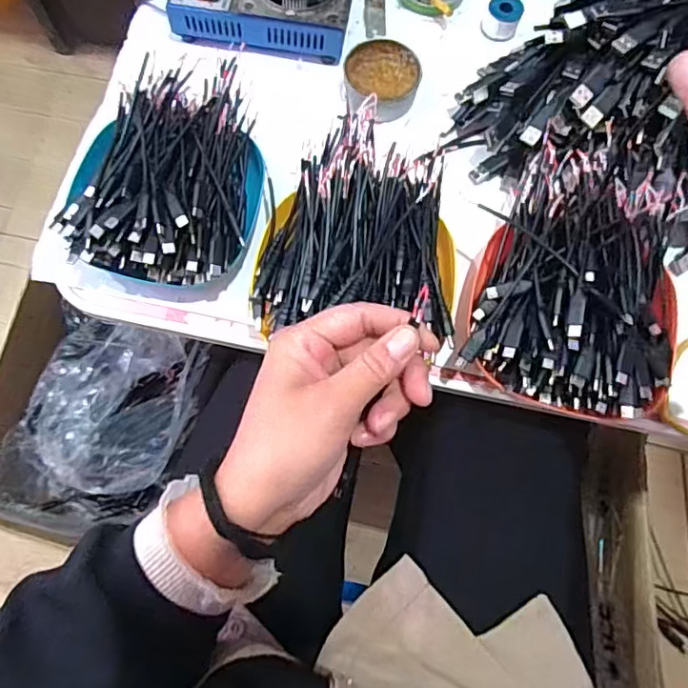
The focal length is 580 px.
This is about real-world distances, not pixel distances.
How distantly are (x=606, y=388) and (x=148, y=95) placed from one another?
0.368 meters

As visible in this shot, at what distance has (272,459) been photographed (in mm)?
279

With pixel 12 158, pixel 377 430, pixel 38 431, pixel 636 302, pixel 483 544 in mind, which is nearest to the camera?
pixel 377 430

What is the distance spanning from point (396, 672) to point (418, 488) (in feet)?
0.406

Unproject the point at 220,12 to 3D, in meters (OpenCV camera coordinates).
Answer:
(-0.103, -0.278, 0.452)

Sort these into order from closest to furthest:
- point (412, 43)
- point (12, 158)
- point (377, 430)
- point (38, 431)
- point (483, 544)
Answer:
point (377, 430)
point (483, 544)
point (412, 43)
point (38, 431)
point (12, 158)

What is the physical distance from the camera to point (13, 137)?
41.41 inches

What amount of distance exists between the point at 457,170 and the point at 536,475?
239 millimetres

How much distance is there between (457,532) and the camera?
44.4 centimetres

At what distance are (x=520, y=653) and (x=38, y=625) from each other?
1.011 ft

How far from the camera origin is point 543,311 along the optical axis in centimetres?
37.4

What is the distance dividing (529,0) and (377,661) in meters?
0.560

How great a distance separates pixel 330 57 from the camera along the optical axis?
47.7cm

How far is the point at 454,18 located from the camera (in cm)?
50.7

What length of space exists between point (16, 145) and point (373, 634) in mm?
1087

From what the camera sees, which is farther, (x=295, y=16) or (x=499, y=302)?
(x=295, y=16)

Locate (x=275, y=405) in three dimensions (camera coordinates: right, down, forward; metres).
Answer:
(-0.034, 0.029, 0.287)

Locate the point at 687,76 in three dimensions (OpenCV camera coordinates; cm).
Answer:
(16.2, -12.8, 27.6)

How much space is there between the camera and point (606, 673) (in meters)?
0.596

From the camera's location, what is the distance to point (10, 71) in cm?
111.6

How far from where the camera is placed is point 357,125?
0.402m

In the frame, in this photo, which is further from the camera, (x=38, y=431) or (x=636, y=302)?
(x=38, y=431)

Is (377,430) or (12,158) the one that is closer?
(377,430)
